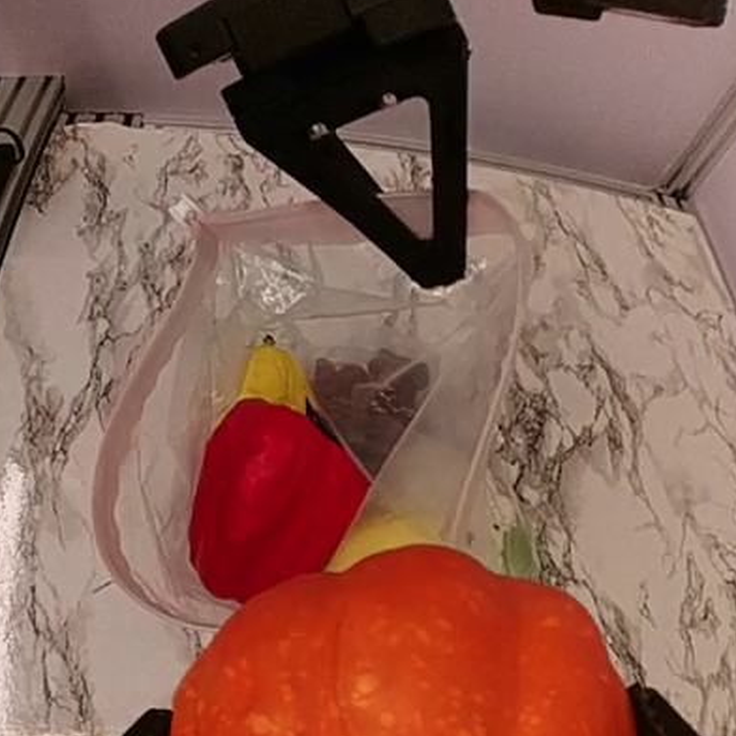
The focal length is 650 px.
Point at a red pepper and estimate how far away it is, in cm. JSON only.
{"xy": [280, 490], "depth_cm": 26.0}
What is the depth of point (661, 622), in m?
0.43
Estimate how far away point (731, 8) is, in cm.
51.4
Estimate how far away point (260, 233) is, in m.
0.22
